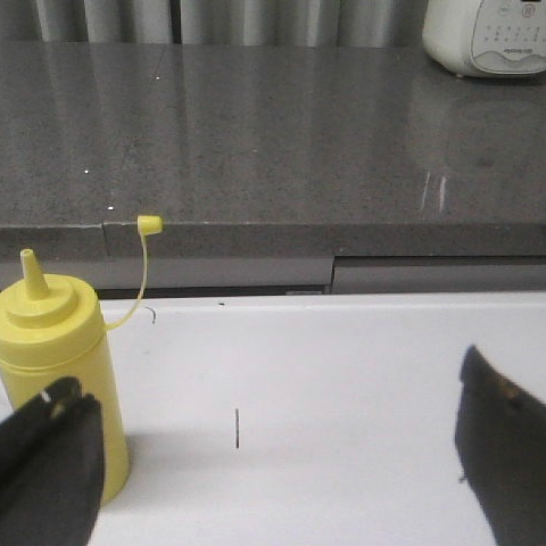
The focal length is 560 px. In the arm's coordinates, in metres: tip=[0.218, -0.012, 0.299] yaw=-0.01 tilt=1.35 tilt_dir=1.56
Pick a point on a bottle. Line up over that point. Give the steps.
Bottle: at (46, 324)
Going straight down, the gripper lands: below the image
Error right in the image ≈ -0.124 m
Error up in the image ≈ 0.155 m
Image right, in the arm's axes = (cos(yaw), sin(yaw)) = (cos(-0.01), sin(-0.01)) = (1.000, -0.010)
Image up, in the arm's axes = (-sin(yaw), cos(yaw)) = (0.010, 1.000)
Move = error right × image right + error up × image up = -0.124 × (1.000, -0.010) + 0.155 × (0.010, 1.000) = (-0.122, 0.156) m
Target = tip + move = (0.218, -0.012) + (-0.122, 0.156) = (0.096, 0.144) m
Length of the move = √((-0.122)² + 0.156²) = 0.198 m
Already lined up (within 0.02 m)? 0.198 ≥ 0.02, so no
